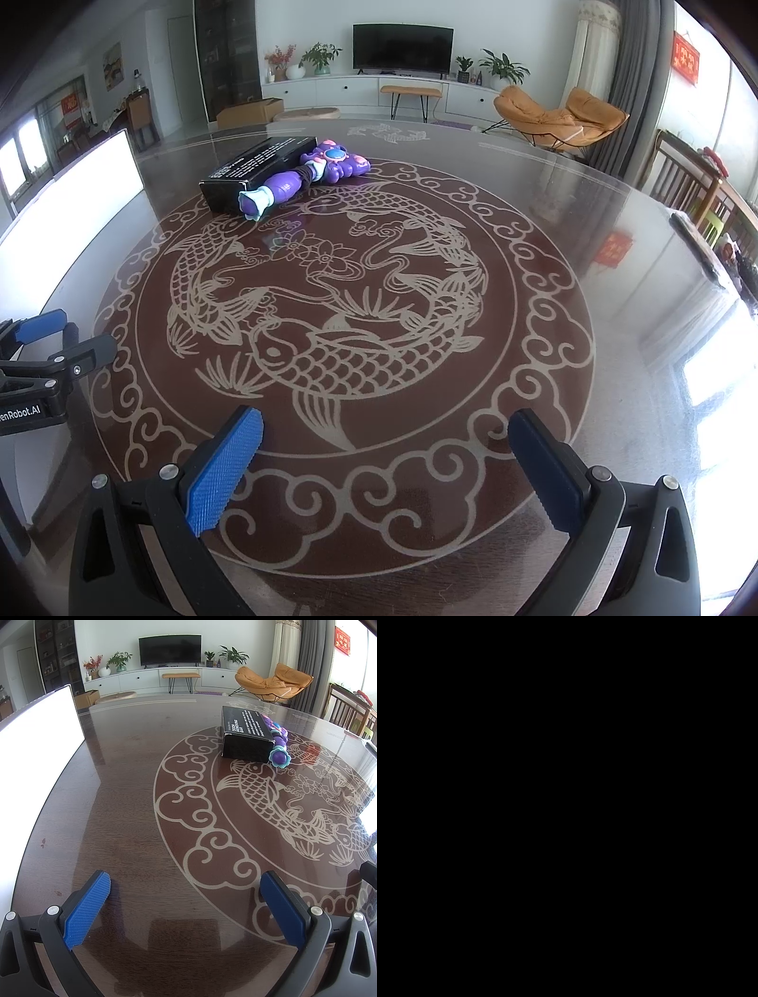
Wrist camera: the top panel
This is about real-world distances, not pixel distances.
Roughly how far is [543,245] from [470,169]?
13.6 cm

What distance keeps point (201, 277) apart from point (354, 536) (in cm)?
18.4

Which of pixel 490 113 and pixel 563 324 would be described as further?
pixel 490 113

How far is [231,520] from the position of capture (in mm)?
92

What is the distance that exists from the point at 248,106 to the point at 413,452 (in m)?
3.096

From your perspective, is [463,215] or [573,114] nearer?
[463,215]

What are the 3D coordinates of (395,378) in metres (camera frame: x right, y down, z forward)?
(0.005, 0.025, 0.136)

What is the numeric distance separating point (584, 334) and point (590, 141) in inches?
75.30

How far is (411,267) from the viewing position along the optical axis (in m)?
0.181

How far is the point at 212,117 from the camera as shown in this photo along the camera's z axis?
2.323 m

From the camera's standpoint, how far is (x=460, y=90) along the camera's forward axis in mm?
1841

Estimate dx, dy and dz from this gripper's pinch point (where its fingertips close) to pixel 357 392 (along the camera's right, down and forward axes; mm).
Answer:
(-13, -7, 3)

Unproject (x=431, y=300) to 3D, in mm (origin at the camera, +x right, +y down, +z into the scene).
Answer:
(27, -15, 165)

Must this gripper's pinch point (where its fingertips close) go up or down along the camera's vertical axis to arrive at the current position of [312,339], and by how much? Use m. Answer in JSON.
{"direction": "up", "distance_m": 0.030}

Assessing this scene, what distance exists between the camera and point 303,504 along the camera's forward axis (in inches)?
3.94

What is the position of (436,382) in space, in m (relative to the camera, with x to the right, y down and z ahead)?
(0.024, 0.027, 0.135)

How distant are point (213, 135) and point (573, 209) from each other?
62.5 centimetres

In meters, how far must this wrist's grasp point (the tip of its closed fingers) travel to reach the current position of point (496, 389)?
0.054

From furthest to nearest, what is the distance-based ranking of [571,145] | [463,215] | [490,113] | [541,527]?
[490,113] > [571,145] > [463,215] > [541,527]

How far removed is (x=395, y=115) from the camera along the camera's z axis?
211.5 centimetres

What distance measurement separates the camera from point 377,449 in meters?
0.116

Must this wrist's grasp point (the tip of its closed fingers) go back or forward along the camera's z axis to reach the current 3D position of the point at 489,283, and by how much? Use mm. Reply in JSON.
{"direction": "forward", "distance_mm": 46}

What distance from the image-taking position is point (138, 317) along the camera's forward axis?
152 mm

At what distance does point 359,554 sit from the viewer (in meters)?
0.089

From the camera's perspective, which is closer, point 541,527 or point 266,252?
point 541,527

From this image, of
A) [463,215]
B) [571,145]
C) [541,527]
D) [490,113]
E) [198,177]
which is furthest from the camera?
[490,113]

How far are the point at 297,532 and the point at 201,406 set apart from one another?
77 mm
